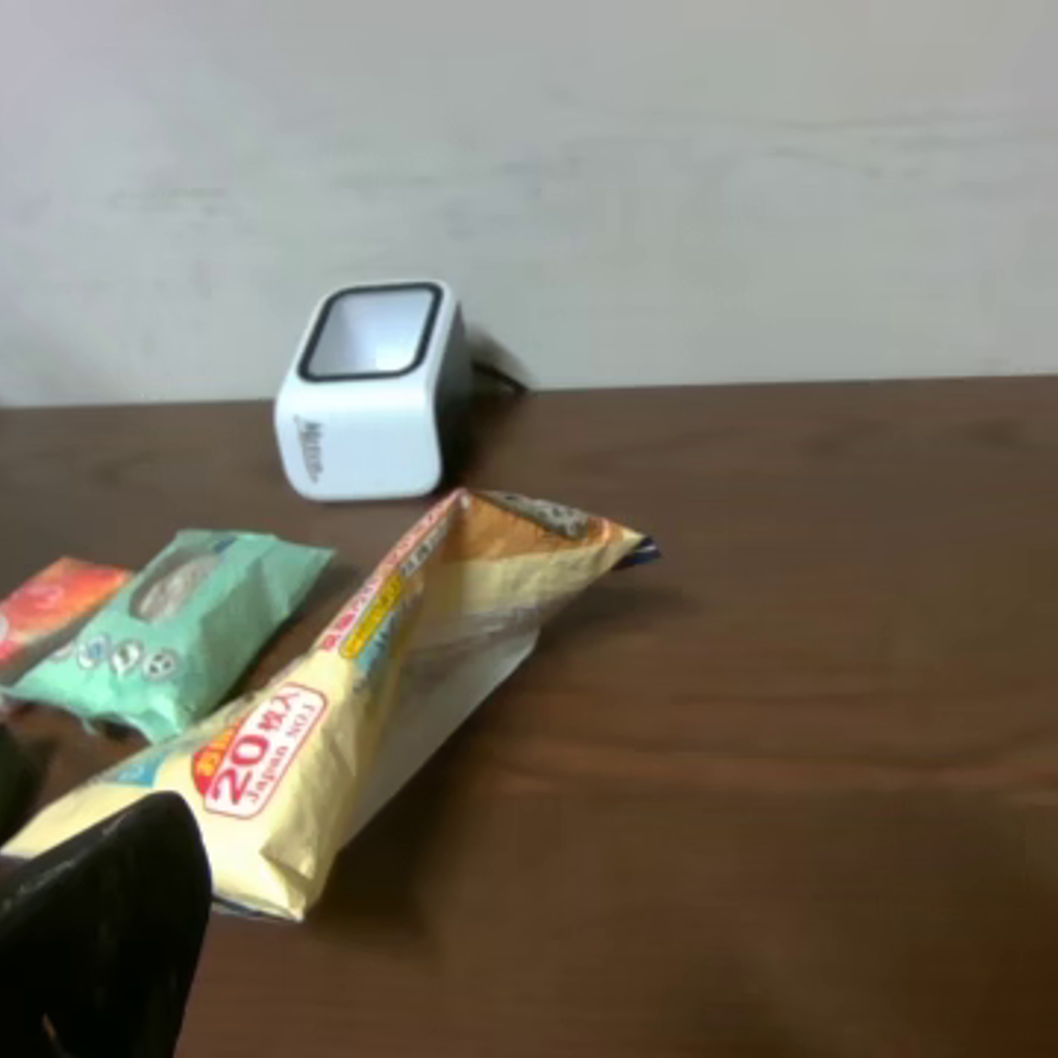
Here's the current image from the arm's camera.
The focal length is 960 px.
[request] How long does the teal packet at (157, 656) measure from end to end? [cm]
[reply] 10.1 centimeters
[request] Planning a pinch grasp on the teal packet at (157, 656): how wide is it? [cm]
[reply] 6.0 centimeters
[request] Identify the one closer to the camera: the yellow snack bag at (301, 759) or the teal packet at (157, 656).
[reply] The yellow snack bag
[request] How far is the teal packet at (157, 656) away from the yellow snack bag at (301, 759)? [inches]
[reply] 5.9 inches
